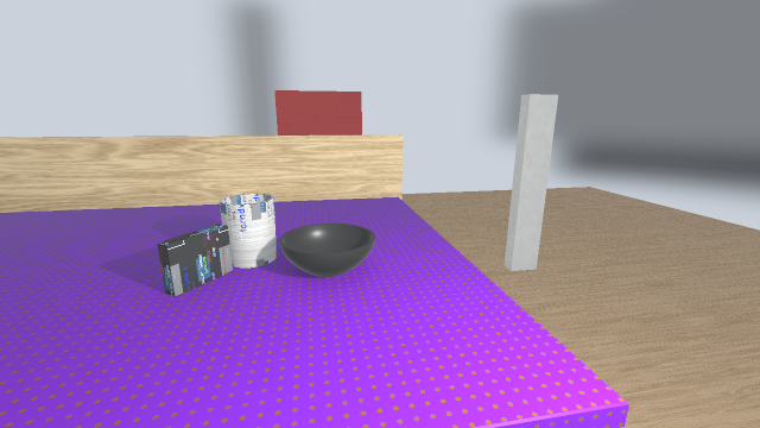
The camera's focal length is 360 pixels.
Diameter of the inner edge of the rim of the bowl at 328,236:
153 mm
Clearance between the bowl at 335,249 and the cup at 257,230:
31 mm
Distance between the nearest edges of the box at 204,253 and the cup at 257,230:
11 mm
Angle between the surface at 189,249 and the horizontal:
90 degrees
